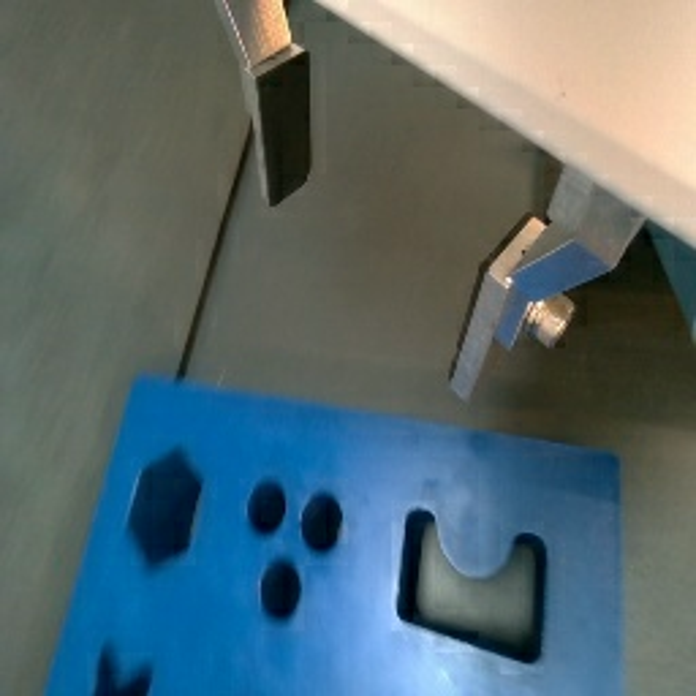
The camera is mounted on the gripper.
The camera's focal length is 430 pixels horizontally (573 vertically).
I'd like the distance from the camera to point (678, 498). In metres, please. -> 0.183
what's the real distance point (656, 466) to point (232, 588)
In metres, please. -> 0.191
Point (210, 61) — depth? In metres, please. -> 0.315
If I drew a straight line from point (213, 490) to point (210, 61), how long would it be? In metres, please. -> 0.245
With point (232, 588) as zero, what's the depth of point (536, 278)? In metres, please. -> -0.081
